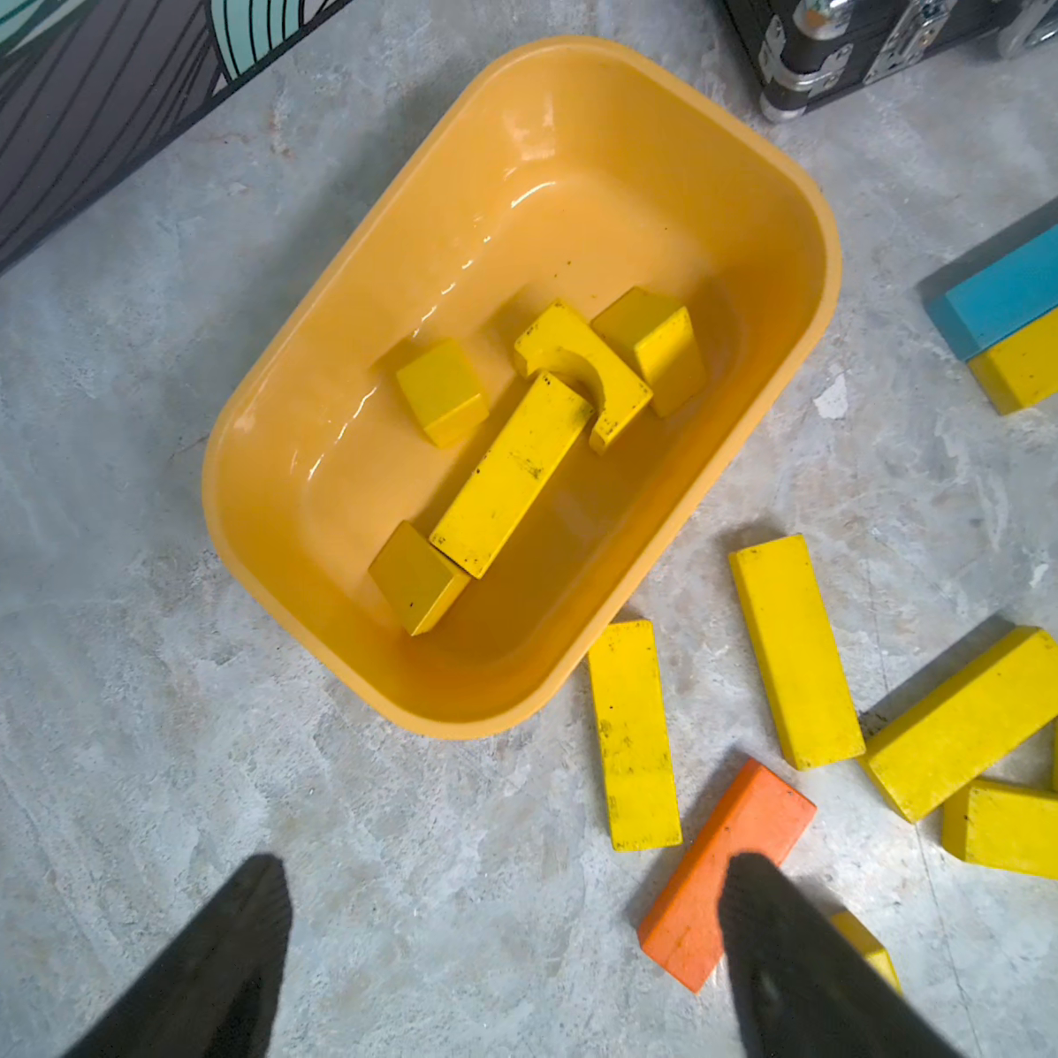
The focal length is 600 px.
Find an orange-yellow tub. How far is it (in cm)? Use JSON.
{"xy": [587, 183], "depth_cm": 28.9}
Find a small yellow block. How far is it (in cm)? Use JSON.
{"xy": [640, 787], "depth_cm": 25.4}
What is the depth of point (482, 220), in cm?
28.1
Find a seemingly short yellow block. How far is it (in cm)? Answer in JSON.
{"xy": [551, 414], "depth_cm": 26.5}
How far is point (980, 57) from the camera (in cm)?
28.2
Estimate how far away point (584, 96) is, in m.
0.26
